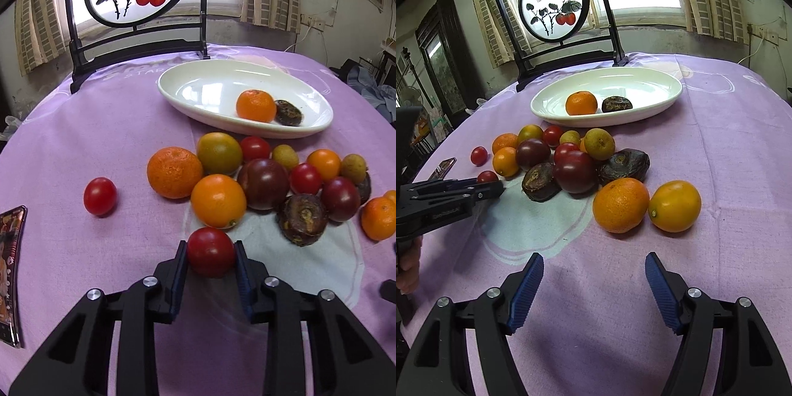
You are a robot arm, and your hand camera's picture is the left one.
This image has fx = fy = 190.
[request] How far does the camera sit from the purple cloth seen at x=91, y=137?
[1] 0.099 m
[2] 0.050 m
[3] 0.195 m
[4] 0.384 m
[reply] [3] 0.195 m
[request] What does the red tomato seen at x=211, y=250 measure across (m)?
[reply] 0.027 m.
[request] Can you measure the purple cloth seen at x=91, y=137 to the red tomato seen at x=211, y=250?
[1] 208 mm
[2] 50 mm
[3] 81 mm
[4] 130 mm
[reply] [1] 208 mm
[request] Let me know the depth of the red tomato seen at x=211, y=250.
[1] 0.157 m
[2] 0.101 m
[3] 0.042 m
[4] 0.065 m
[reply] [2] 0.101 m
